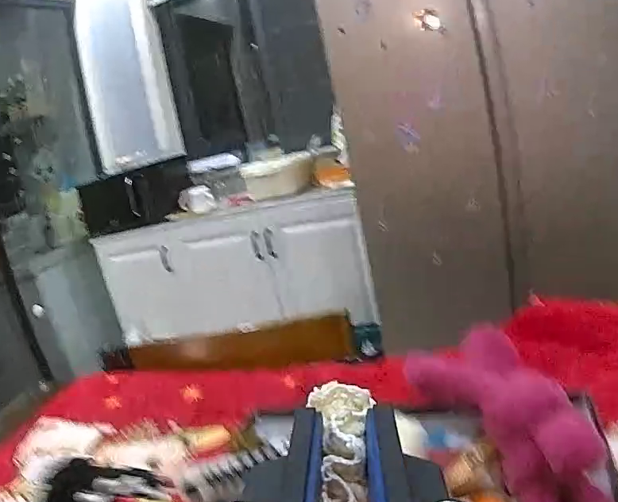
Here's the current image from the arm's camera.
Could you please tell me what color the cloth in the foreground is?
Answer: The cloth in the foreground is bright red with some lighter, star-like marks.
What distance separates pixel <114, 31> from the camera in feet? Answer in JSON.
Answer: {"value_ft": 7.3}
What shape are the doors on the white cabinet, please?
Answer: Rectangular, with raised panels
Report the depth difference of pixel <606, 125> with respect to the magenta plush @ <516, 413>. Use feet. Answer in JSON.
Answer: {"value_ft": 2.5}
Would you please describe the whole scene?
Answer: A gripper reaches over assorted items, including a soft-looking magenta object on the right and a cream-colored, textured item between its jaws. Behind them are a white cabinet with containers and other household items on its counter, a tall brownish panelled surface, and dark-framed glass. The picture is tilted and somewhat blurry.
